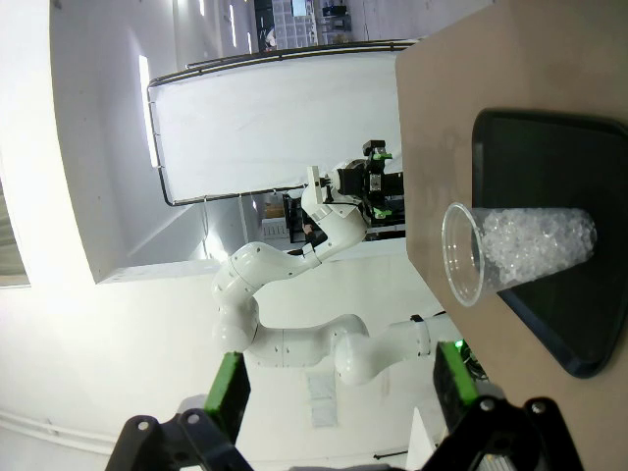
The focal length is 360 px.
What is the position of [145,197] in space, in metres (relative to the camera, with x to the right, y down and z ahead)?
(-1.499, -0.436, 2.841)

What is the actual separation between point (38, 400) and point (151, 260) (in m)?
1.840

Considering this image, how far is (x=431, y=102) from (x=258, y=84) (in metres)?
1.844

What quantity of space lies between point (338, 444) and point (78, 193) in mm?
2700

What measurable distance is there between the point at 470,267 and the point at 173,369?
232.1 cm

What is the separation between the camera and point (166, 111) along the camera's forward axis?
2223 millimetres

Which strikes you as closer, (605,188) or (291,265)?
(605,188)

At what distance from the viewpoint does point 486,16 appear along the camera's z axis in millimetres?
374

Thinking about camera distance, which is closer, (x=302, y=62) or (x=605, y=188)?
(x=605, y=188)

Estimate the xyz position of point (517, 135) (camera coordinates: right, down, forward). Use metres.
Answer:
(0.262, -0.143, 0.382)

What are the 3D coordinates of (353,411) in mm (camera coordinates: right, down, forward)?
(295, 1231, 2401)

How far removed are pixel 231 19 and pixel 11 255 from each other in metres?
5.621

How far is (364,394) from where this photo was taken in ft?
7.694

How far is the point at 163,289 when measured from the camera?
1.989m

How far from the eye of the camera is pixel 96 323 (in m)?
2.053

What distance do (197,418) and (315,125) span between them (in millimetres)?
2336

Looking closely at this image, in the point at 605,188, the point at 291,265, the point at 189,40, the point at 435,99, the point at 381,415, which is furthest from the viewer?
the point at 189,40

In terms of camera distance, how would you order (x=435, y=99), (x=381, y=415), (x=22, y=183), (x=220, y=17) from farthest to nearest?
(x=220, y=17) → (x=381, y=415) → (x=22, y=183) → (x=435, y=99)

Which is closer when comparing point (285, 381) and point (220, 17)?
point (285, 381)

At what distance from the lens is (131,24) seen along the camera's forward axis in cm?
246.2

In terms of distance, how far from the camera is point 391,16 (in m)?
3.322

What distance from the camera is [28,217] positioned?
6.025 ft

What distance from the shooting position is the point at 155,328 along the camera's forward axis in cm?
206.7
